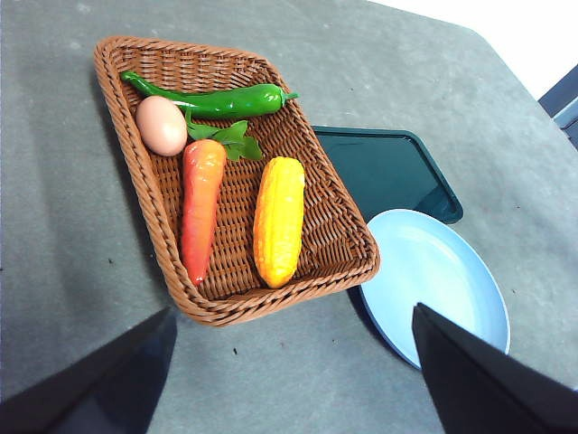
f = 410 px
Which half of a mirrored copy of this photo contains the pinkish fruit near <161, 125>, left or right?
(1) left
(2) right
(2) right

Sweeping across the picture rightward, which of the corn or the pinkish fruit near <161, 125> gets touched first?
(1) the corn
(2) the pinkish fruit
(2) the pinkish fruit

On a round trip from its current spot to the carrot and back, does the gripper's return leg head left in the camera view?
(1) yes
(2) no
(2) no

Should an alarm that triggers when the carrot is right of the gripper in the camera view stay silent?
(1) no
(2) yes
(2) yes

